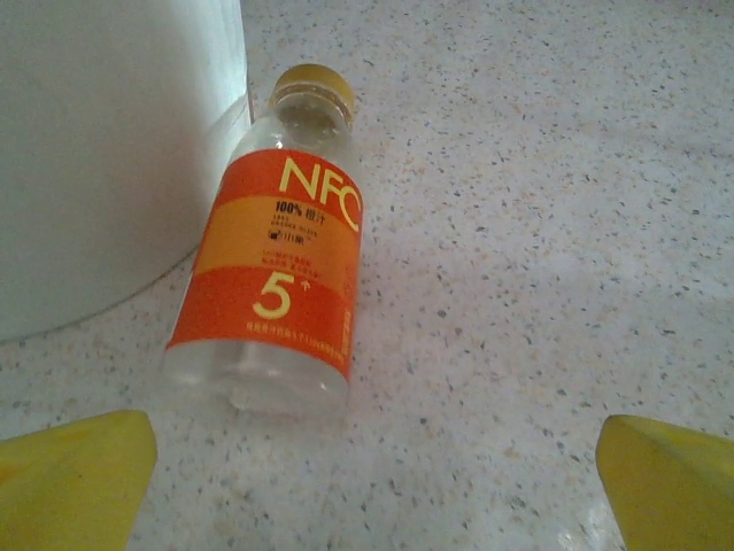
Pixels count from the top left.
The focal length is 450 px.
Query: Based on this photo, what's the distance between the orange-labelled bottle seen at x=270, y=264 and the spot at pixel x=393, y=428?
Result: 3.3 inches
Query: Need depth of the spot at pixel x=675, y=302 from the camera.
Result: 8.0 inches
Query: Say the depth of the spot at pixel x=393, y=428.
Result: 6.7 inches
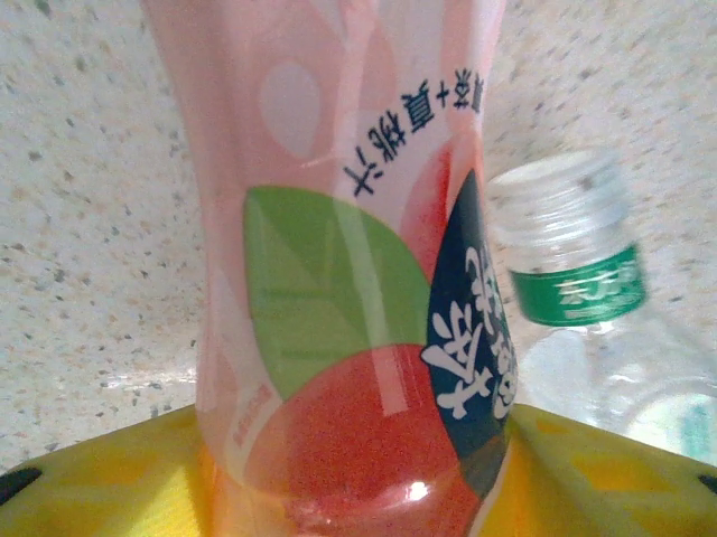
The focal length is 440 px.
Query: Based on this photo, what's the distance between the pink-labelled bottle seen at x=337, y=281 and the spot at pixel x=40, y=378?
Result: 4.9 inches
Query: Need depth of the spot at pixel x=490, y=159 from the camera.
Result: 6.3 inches
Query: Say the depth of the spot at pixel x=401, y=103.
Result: 2.5 inches
